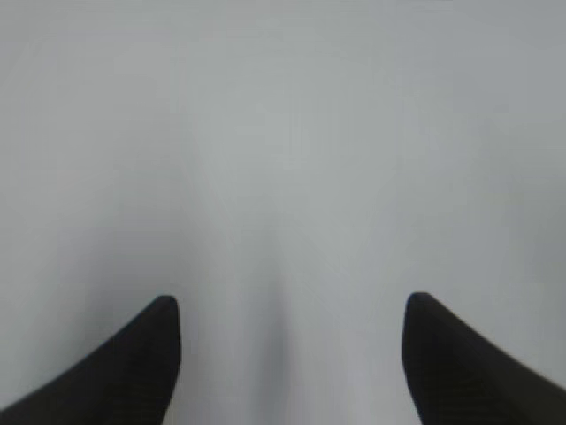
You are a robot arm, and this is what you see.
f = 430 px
1. Which is the far one, the spot at pixel [450, 72] or the spot at pixel [312, 191]? Reply in plain English.
Checking the spot at pixel [450, 72] against the spot at pixel [312, 191], the farther from the camera turns out to be the spot at pixel [450, 72].
2. Identify whichever of the spot at pixel [244, 96] and the spot at pixel [137, 170] lies farther from the camera. Reply in plain English.
Comparing the spot at pixel [137, 170] and the spot at pixel [244, 96], the more distant object is the spot at pixel [244, 96].
3. What's the depth to the spot at pixel [139, 62] in metres? Roughly is fine. Reply in plain English.
The camera sees the spot at pixel [139, 62] at a depth of 0.37 m.
